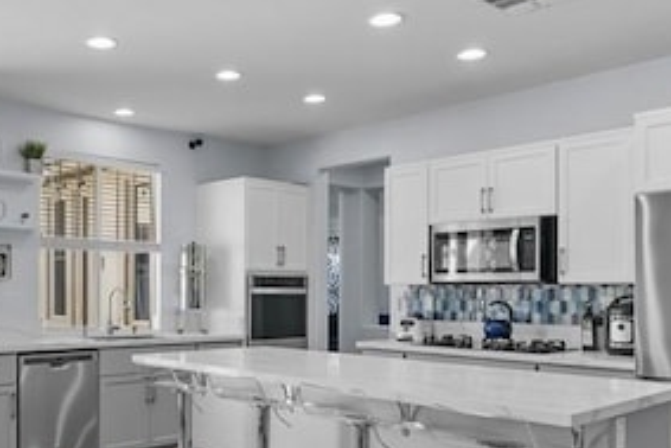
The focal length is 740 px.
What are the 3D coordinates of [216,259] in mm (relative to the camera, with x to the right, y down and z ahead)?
(-1068, 320, 6498)

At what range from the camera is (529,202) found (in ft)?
17.0

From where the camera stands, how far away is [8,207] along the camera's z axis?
17.0 ft

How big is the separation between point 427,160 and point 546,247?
4.10 feet

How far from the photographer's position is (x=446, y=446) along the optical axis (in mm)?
3081

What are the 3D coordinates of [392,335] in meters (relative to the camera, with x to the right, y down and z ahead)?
(0.41, 0.90, 6.05)

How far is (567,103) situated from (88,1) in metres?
3.30

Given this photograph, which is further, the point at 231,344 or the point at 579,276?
the point at 231,344

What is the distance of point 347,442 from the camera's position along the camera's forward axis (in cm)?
341

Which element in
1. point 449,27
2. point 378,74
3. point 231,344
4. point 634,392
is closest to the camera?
point 634,392

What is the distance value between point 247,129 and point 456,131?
1758 millimetres

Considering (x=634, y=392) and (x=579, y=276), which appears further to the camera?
(x=579, y=276)

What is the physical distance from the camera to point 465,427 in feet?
9.72

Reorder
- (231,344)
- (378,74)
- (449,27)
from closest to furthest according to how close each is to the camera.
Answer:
1. (449,27)
2. (378,74)
3. (231,344)

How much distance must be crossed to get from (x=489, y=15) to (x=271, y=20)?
1101 mm

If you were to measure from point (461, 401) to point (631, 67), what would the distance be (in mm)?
3306

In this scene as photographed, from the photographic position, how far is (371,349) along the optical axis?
552cm

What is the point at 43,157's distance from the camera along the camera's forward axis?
544 cm

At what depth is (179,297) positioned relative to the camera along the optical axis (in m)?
6.43

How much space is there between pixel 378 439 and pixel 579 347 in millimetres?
2389

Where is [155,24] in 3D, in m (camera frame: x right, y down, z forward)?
(-0.97, -1.05, 3.92)

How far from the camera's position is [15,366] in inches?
178

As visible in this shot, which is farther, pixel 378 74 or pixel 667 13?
pixel 378 74
